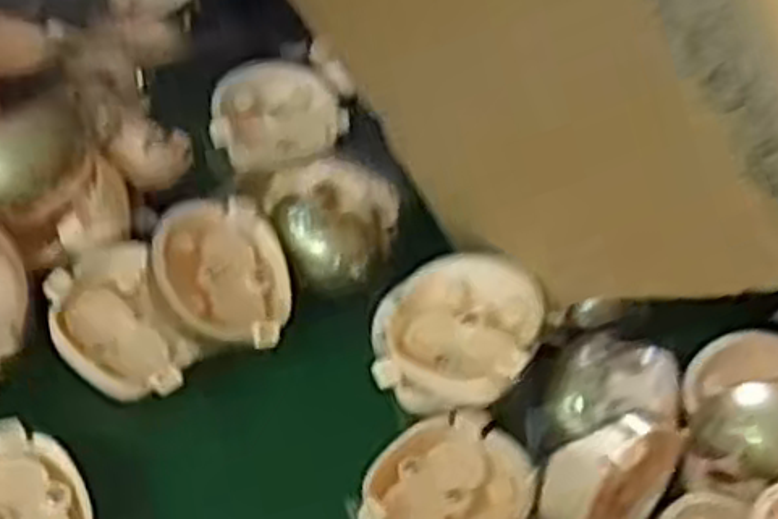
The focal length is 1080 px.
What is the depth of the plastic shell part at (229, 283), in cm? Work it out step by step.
Opposite edges: (231, 198), (230, 345)
Actual size ≈ 4.7 cm
Apparent size = √((231 − 230)² + (345 − 198)²) = 147 px
Depth = focal length × actual size ÷ apparent size = 1080 × 4.7 ÷ 147 = 34.5 cm
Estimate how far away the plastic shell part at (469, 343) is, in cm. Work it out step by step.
Opposite edges: (371, 326), (543, 326)
Actual size ≈ 5.5 cm
Apparent size = 543 − 371 = 172 px
Depth = focal length × actual size ÷ apparent size = 1080 × 5.5 ÷ 172 = 34.5 cm
